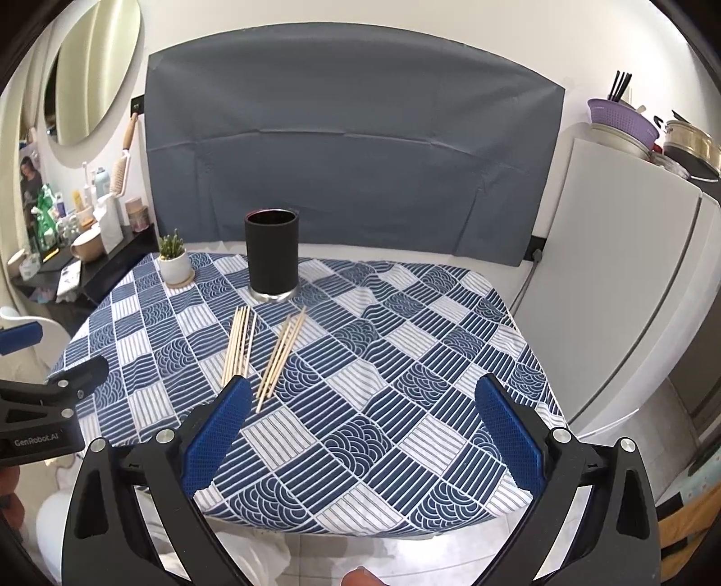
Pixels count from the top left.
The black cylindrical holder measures 0.10 meters across.
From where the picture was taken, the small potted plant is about 0.51 meters away.
